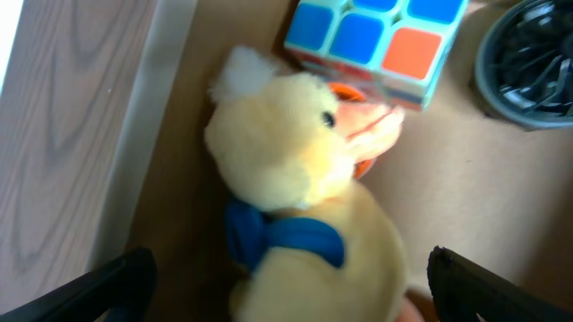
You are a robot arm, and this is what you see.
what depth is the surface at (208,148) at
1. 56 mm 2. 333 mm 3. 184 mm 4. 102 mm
4. 102 mm
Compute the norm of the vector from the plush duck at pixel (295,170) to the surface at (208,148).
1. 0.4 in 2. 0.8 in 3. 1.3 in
3. 1.3 in
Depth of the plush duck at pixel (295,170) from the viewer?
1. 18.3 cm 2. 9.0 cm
2. 9.0 cm
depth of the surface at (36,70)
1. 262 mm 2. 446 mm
1. 262 mm
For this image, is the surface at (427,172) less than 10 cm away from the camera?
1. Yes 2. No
2. No
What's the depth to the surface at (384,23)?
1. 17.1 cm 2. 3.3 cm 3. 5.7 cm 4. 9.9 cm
4. 9.9 cm
